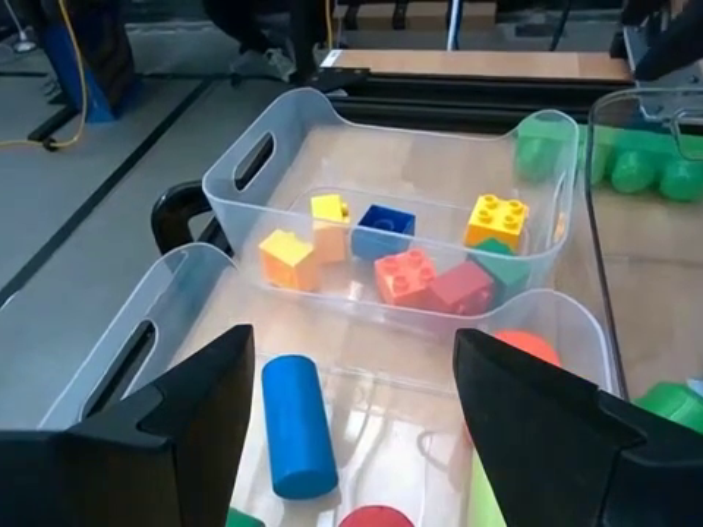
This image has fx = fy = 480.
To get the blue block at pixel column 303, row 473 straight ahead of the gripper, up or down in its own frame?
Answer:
You'd move down.
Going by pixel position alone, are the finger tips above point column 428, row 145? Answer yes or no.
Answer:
No.
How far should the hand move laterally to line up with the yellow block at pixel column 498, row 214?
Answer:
12.0 cm right, approximately.
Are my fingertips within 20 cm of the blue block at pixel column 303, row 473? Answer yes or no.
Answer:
Yes
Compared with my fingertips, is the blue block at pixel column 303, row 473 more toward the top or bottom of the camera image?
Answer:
The blue block at pixel column 303, row 473 is nearer the bottom of the camera image than the fingertips.
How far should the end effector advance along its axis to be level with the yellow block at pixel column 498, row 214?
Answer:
About 20.9 cm.
